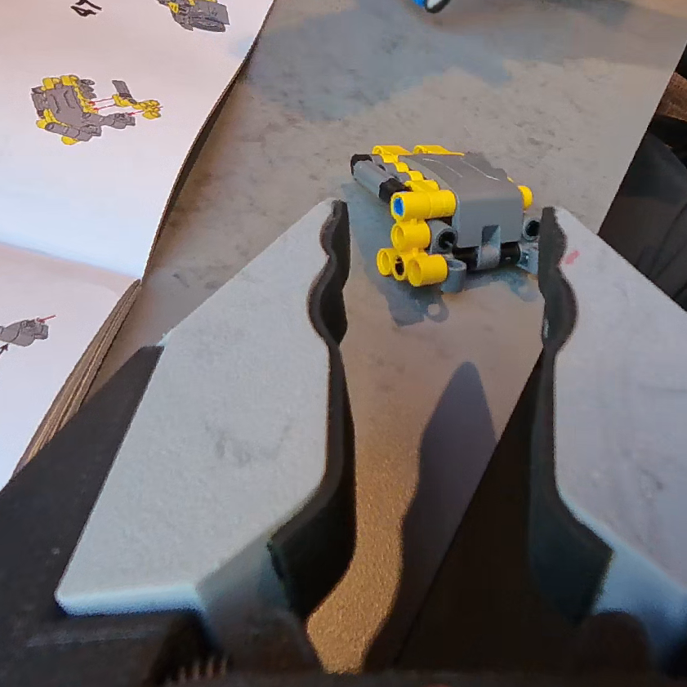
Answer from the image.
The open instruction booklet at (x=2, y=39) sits 189 millimeters from the camera.
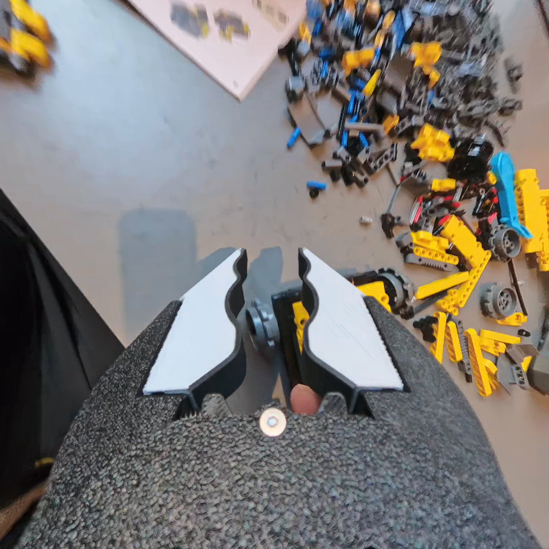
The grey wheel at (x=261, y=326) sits 147 millimeters from the camera.
